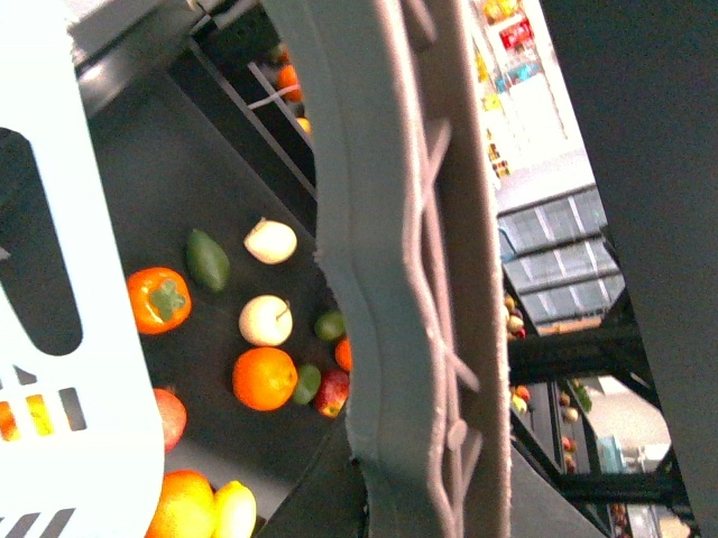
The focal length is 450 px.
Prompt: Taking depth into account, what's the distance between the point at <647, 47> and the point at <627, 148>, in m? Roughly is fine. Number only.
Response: 0.07

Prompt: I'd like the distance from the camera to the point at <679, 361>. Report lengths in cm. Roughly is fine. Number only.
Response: 49

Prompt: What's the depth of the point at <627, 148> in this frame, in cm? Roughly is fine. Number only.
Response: 32

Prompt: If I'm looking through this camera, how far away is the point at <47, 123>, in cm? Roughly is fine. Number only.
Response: 18

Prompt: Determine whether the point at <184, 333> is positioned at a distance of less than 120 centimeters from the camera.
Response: yes

